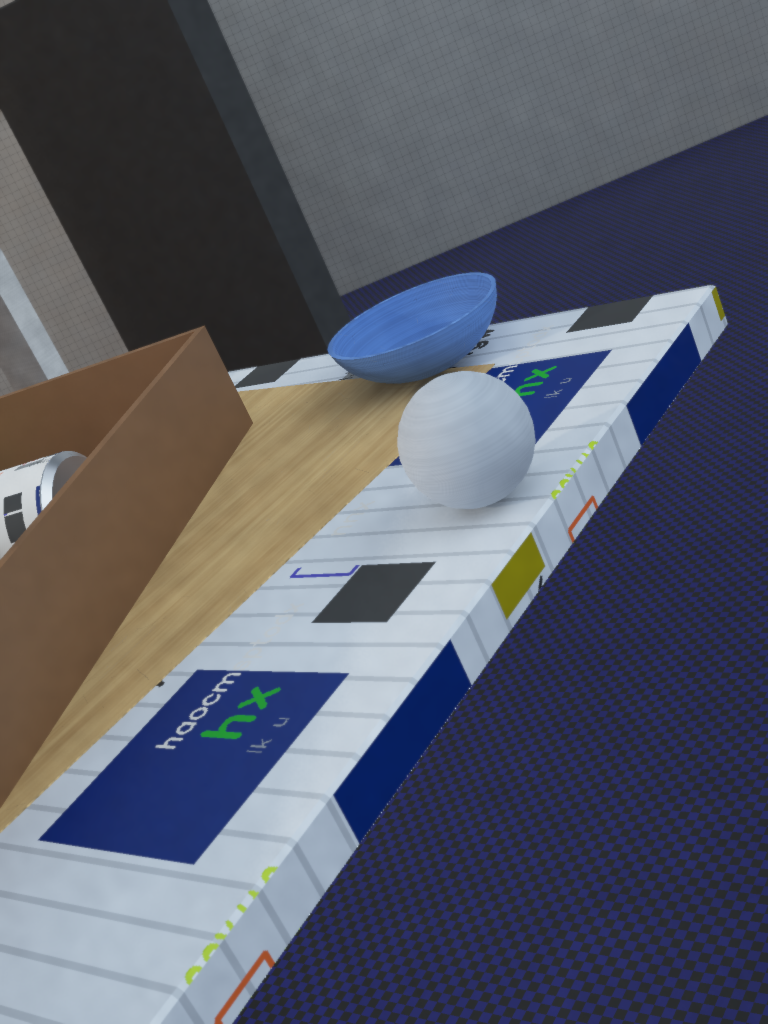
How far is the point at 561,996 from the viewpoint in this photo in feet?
3.91

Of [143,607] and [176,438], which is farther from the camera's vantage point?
[176,438]

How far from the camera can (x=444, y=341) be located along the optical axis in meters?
0.80

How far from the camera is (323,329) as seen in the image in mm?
2851

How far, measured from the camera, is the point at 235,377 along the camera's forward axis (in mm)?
1019

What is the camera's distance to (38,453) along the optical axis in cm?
94.7

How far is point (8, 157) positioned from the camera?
3.39 metres

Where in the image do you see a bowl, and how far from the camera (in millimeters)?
[416,323], 898 millimeters

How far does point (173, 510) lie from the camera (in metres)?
0.78

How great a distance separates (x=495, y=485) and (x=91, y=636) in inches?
8.74

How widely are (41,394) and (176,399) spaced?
15.4 centimetres

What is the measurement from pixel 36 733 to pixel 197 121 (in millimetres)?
2262

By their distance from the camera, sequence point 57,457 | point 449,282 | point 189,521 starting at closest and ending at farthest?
point 57,457 → point 189,521 → point 449,282

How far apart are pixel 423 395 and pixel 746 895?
30.39 inches

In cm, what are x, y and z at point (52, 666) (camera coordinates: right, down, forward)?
(-16.0, 7.5, 64.1)

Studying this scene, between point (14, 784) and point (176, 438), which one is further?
point (176, 438)

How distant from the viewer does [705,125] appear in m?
3.43

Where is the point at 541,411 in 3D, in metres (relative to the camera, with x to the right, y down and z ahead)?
(0.086, -0.055, 0.724)
